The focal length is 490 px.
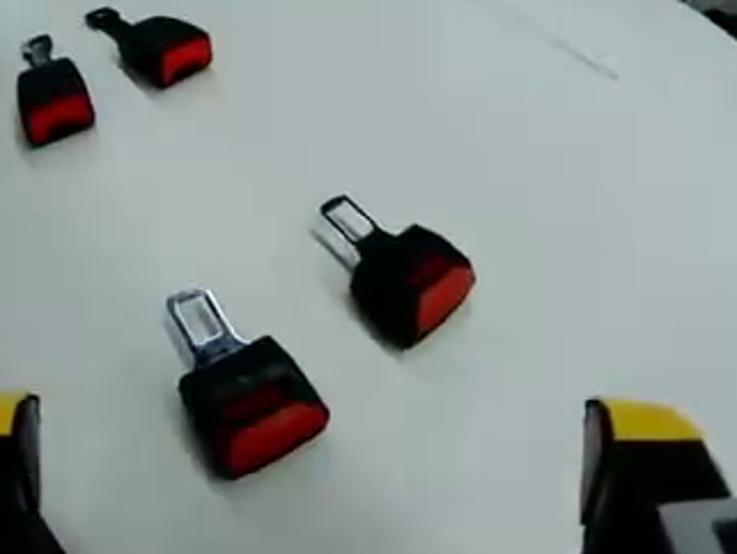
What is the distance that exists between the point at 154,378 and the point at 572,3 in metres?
0.658

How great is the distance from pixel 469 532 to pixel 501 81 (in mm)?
341

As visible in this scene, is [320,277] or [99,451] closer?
[99,451]

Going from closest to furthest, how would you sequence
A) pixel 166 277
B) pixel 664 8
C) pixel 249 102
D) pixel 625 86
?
pixel 166 277, pixel 249 102, pixel 625 86, pixel 664 8

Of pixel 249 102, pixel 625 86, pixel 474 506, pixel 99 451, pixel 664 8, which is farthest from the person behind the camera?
pixel 664 8

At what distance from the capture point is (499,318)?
0.252m

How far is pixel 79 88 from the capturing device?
248mm

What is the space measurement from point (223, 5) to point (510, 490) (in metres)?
0.439

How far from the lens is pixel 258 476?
0.611 feet

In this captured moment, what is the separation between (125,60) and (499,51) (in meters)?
0.334

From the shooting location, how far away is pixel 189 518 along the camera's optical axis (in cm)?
17.0

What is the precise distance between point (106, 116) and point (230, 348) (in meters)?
0.194

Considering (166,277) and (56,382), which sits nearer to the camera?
(56,382)

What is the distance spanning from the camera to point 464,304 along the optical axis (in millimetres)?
252

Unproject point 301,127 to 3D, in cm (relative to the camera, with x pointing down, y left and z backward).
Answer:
(-9.7, 4.2, -30.4)

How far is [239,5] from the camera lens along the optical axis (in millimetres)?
388

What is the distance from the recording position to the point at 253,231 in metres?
0.252

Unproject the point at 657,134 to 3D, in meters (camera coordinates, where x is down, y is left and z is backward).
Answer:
(-0.119, -0.283, -0.393)

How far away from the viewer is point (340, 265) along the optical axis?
9.89 inches

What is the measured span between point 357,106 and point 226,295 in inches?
6.80

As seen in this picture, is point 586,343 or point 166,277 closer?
point 166,277

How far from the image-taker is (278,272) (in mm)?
242

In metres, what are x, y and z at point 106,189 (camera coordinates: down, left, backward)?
(-0.047, 0.150, -0.247)
